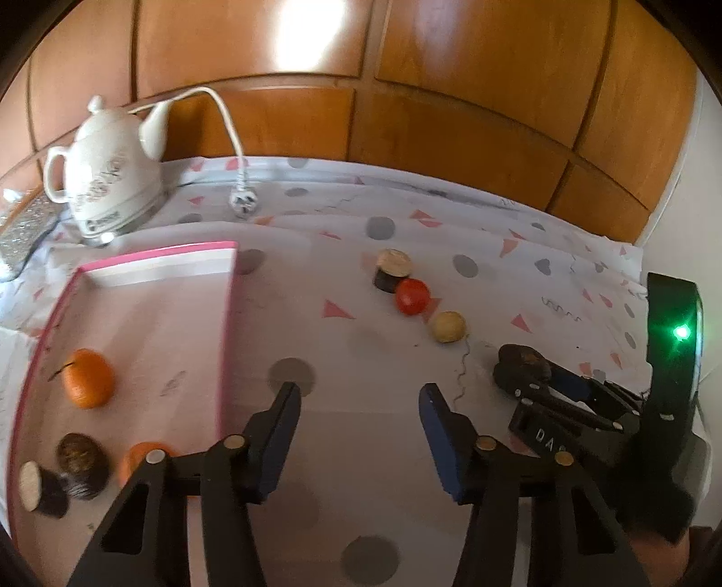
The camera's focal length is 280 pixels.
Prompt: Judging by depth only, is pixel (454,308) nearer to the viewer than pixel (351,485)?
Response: Nope.

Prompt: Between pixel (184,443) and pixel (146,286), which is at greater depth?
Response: Pixel (146,286).

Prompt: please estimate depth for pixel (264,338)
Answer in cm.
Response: 18.4 cm.

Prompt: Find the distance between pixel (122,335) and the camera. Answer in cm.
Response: 16.0 cm.

